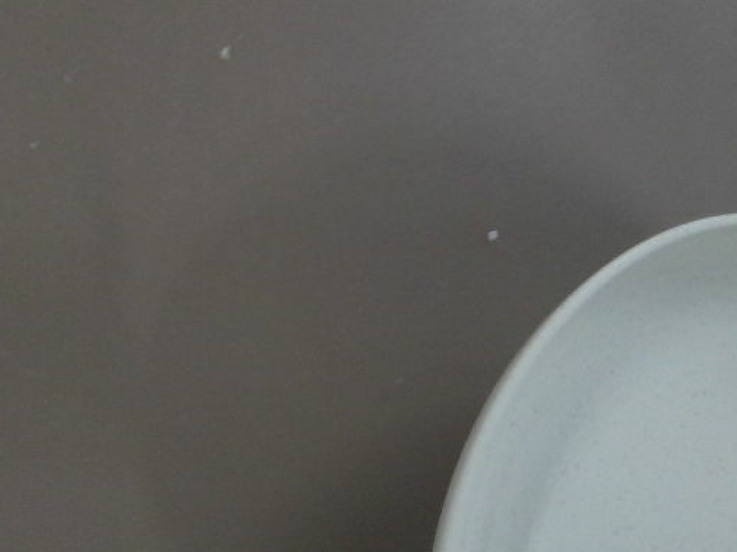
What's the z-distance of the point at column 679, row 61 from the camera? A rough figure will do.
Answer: 10 inches.
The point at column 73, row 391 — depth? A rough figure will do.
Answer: 8 inches.
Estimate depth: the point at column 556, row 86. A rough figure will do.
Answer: 10 inches.
